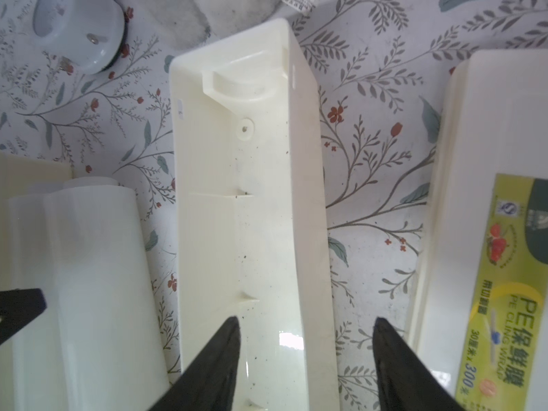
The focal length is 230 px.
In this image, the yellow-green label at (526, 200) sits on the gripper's right.
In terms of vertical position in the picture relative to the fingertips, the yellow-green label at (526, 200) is further up.
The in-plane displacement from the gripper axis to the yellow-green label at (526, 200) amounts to 11.2 cm to the right and 3.6 cm up.
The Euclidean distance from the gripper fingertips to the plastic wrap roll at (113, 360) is 21.8 cm.
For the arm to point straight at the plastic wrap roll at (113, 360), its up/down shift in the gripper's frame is 12.1 cm down.
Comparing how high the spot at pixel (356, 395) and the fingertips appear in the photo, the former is lower.
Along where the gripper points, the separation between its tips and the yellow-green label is 4.3 cm.
